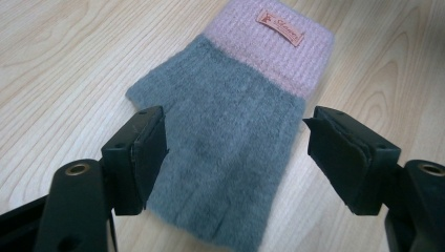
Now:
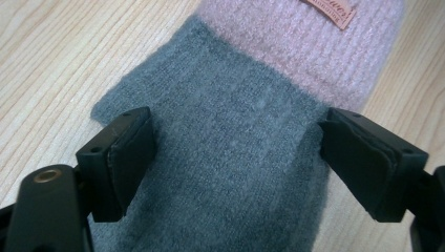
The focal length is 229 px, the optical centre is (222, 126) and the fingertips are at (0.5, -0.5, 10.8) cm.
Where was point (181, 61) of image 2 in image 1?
[191, 62]
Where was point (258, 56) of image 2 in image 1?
[242, 59]
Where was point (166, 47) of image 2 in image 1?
[182, 53]
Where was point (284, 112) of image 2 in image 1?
[259, 96]
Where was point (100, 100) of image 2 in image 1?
[133, 84]
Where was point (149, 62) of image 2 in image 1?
[170, 61]
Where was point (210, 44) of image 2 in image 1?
[211, 52]
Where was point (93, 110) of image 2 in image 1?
[128, 91]
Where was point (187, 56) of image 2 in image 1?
[195, 59]
